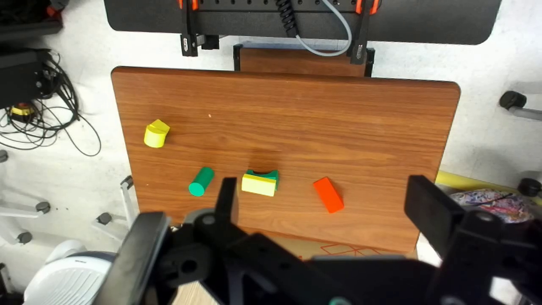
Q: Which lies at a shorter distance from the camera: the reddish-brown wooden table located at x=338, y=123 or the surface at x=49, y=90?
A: reddish-brown wooden table located at x=338, y=123
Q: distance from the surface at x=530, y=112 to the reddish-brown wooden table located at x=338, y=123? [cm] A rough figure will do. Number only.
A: 89
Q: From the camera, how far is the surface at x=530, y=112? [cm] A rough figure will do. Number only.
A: 102
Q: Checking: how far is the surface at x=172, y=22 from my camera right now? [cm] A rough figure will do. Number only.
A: 51
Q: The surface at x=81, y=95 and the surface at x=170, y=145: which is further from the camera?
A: surface at x=81, y=95
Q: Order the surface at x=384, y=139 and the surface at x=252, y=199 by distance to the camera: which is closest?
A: surface at x=384, y=139
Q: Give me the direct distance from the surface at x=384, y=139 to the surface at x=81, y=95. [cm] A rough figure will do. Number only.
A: 146
